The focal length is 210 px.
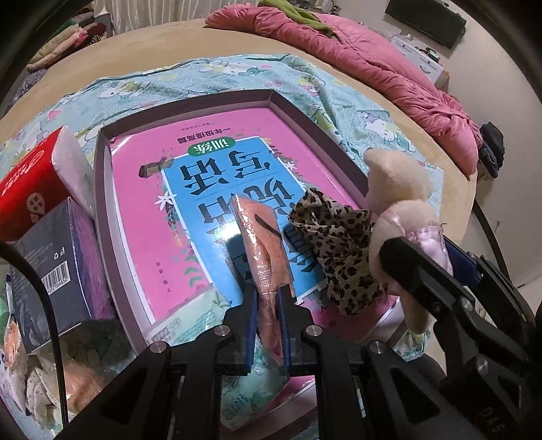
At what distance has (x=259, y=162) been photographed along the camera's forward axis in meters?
0.20

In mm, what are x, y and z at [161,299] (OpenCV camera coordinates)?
(-74, 43, 125)

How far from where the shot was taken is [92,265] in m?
0.08

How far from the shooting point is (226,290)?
138mm

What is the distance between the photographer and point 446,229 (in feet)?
0.78

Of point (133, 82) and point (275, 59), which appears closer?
point (133, 82)

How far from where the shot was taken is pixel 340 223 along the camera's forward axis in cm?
14.6

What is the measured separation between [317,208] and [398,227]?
7.3 centimetres

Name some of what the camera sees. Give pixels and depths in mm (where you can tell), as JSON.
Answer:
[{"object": "leopard-print cloth", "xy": [338, 243], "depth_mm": 140}, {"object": "clear plastic wrapper", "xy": [262, 243]}, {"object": "dark blue box", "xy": [57, 264]}, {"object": "bear", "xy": [396, 203], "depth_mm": 93}, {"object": "red tissue pack", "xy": [30, 182]}, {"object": "shallow dark-rimmed box", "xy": [101, 189], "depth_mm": 128}]

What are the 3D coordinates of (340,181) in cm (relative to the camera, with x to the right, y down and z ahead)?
(7.7, -6.0, 21.1)

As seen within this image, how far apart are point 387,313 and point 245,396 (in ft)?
0.46

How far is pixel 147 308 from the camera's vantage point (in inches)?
4.71

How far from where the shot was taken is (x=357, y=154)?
0.802 ft

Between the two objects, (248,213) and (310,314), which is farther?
(248,213)

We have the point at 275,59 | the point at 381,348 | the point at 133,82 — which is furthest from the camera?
the point at 275,59

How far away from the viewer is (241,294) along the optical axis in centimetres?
14.0

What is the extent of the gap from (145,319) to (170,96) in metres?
0.31

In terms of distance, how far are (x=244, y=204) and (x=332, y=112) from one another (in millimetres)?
252
